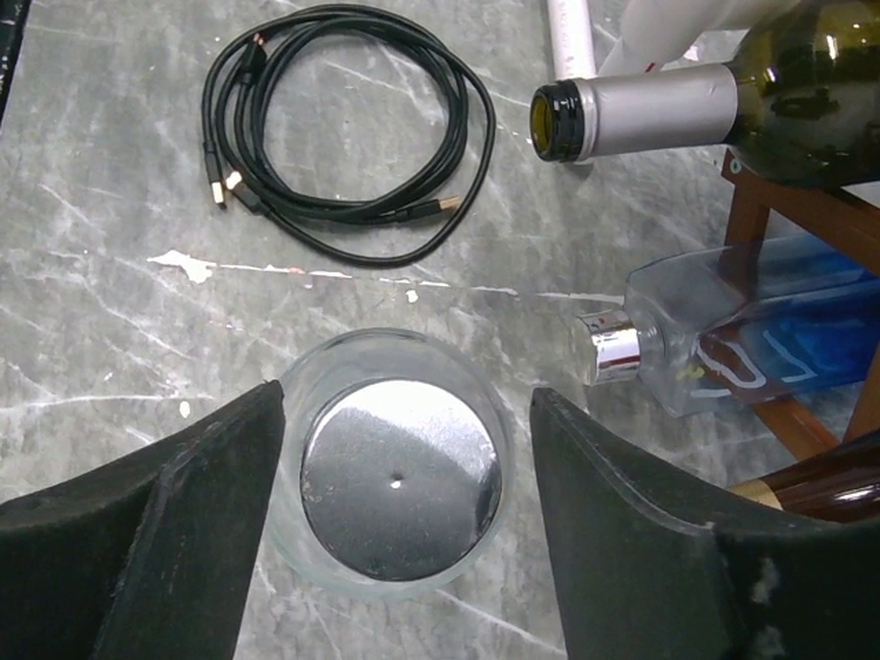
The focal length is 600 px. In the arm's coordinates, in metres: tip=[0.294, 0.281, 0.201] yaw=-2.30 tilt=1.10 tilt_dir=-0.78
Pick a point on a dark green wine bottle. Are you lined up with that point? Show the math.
Dark green wine bottle: pixel (822, 83)
Spot straight below the gripper: (403, 402)
Error right in the image ~ 0.150 m
Error up in the image ~ 0.118 m
Image right, in the arm's axes = (cos(yaw), sin(yaw)) = (cos(-2.30), sin(-2.30)) = (-0.666, -0.746)
Image up, in the arm's axes = (-sin(yaw), cos(yaw)) = (0.746, -0.666)
Move = error right * image right + error up * image up = 0.150 * (-0.666, -0.746) + 0.118 * (0.746, -0.666) = (-0.012, -0.190) m
Target = tip + move = (0.294, 0.281) + (-0.012, -0.190) = (0.282, 0.091) m
Distance to move = sqrt((-0.012)**2 + (-0.190)**2) = 0.190 m
Lined up (within 0.02 m)? 0.190 >= 0.02, so no
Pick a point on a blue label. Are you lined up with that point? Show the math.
Blue label: pixel (740, 332)
Spot straight below the gripper: (403, 402)
Error right in the image ~ 0.153 m
Error up in the image ~ 0.042 m
Image right, in the arm's axes = (cos(yaw), sin(yaw)) = (cos(-2.30), sin(-2.30)) = (-0.666, -0.746)
Image up, in the arm's axes = (-sin(yaw), cos(yaw)) = (0.746, -0.666)
Move = error right * image right + error up * image up = 0.153 * (-0.666, -0.746) + 0.042 * (0.746, -0.666) = (-0.071, -0.142) m
Target = tip + move = (0.294, 0.281) + (-0.071, -0.142) = (0.223, 0.139) m
Distance to move = sqrt((-0.071)**2 + (-0.142)**2) = 0.159 m
Lined up (within 0.02 m)? 0.159 >= 0.02, so no
